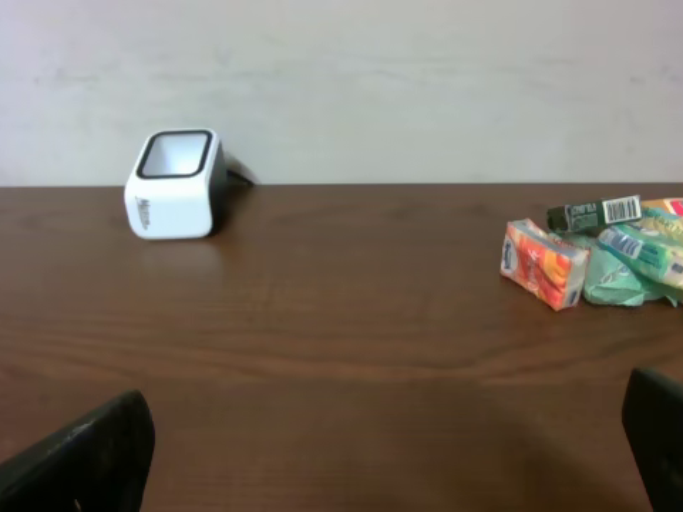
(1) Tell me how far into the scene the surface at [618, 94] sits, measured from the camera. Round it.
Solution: 21 inches
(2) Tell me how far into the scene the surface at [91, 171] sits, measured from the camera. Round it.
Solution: 26 inches
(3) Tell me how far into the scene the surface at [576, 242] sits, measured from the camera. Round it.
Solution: 15 inches
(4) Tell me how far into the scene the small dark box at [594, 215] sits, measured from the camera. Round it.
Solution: 15 inches
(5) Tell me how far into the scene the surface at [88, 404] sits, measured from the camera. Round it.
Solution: 13 inches
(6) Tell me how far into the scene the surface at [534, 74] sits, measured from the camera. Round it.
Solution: 21 inches
